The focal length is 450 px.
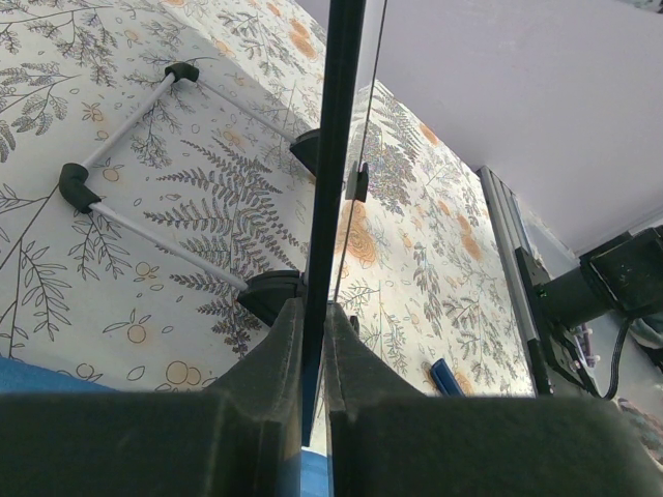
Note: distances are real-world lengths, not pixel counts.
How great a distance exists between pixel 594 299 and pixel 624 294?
0.120 ft

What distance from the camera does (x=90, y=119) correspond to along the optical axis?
24.6 cm

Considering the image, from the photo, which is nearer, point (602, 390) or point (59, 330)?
point (59, 330)

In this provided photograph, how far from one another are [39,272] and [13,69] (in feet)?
0.405

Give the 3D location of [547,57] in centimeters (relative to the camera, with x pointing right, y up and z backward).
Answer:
(32.5, 28.8, -67.4)

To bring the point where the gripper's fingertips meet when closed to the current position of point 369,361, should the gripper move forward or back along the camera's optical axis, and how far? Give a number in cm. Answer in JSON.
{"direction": "back", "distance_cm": 5.7}

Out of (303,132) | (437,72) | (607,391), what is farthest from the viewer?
(437,72)

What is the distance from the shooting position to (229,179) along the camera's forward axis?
0.988 feet

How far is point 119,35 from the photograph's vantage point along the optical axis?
306 mm

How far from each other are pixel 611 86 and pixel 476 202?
0.937 ft

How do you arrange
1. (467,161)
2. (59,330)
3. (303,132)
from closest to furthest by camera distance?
(59,330)
(303,132)
(467,161)

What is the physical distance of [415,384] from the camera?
0.313 meters

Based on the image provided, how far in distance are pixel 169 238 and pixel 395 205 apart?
272 millimetres

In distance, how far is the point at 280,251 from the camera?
29.4 centimetres

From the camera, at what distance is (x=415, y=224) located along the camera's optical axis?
0.471 meters

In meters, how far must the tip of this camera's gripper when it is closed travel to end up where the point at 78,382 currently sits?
0.093

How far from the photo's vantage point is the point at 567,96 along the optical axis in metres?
0.707

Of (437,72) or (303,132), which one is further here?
(437,72)

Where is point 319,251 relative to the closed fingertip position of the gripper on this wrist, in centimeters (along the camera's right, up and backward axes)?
(0.2, 2.0, 3.0)

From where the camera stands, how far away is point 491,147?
773 mm

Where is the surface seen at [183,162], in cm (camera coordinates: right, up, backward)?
(-9.3, 5.5, -28.0)

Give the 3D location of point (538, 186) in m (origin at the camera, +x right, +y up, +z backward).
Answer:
(0.375, 0.112, -0.814)

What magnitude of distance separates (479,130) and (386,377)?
0.747 metres

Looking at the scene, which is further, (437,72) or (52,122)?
(437,72)

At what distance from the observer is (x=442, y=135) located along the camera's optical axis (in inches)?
30.18

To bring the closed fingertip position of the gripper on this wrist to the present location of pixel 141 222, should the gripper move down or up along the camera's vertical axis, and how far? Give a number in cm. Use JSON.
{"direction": "up", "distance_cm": 3.4}

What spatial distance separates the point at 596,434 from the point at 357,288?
30.0 centimetres
